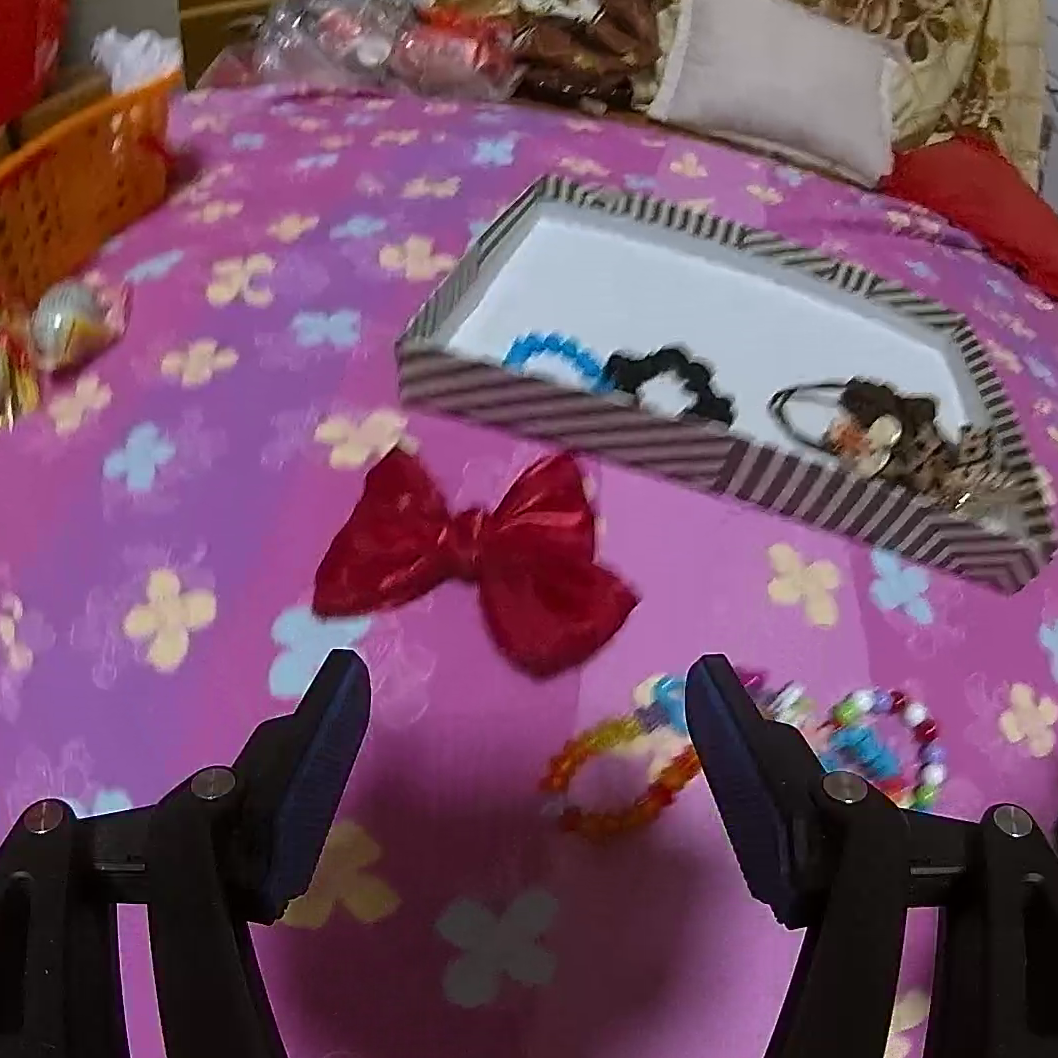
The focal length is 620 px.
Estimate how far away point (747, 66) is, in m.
0.724
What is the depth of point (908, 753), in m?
0.190
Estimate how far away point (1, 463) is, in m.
0.233
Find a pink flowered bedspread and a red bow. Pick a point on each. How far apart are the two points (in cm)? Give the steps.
Pink flowered bedspread: pixel (485, 985), depth ≈ 13.9 cm
Red bow: pixel (552, 606), depth ≈ 19.9 cm
Offset in the image plane ≈ 10.6 cm
Depth offset = 19.9 - 13.9 = 6.0 cm
Straight-line distance = √(offset in the image plane² + depth offset²) = √(10.6² + 6.0²) = 12.2 cm
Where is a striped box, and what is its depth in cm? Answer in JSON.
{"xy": [691, 453], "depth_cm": 24.5}
